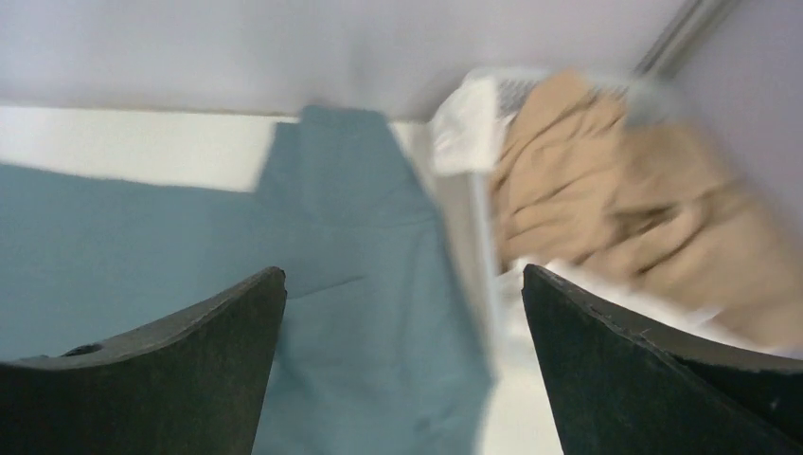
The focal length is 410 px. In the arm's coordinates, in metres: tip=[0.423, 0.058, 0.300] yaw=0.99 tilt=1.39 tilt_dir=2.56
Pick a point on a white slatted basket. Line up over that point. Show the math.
White slatted basket: pixel (518, 93)
Spot straight below the gripper: (395, 389)
Error right in the picture ≈ 0.146 m
Error up in the picture ≈ 0.335 m
Picture right, in the arm's axes = (cos(yaw), sin(yaw)) = (cos(0.99), sin(0.99)) = (0.549, 0.836)
Picture up, in the arm's axes = (-sin(yaw), cos(yaw)) = (-0.836, 0.549)
Move = error right * picture right + error up * picture up = 0.146 * (0.549, 0.836) + 0.335 * (-0.836, 0.549) = (-0.200, 0.306) m
New position = tip + move = (0.423, 0.058) + (-0.200, 0.306) = (0.223, 0.364) m
Distance to move = sqrt((-0.200)^2 + 0.306^2) = 0.366 m
Lined up to begin with (within 0.02 m)? 0.366 >= 0.02, so no
